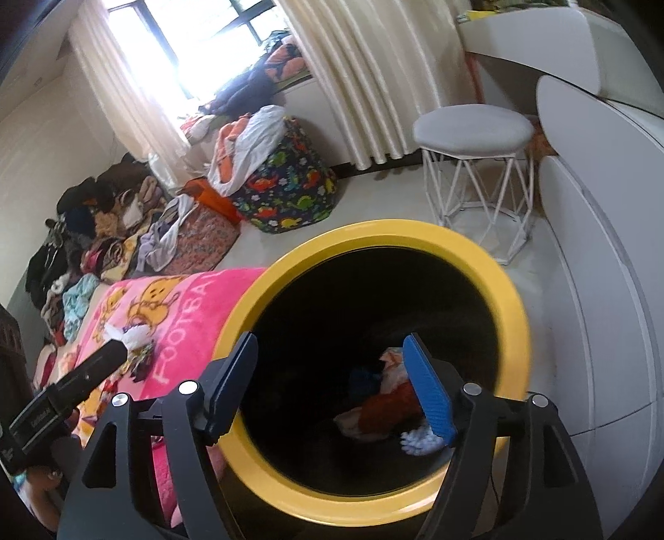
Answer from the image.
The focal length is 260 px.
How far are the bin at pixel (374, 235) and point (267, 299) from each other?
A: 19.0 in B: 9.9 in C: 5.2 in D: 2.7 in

C

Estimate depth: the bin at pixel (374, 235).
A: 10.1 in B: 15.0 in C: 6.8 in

A

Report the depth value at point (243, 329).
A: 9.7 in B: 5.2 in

A

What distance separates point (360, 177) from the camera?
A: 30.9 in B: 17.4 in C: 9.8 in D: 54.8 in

D

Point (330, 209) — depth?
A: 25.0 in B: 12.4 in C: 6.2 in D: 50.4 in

D

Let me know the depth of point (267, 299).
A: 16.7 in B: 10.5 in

B

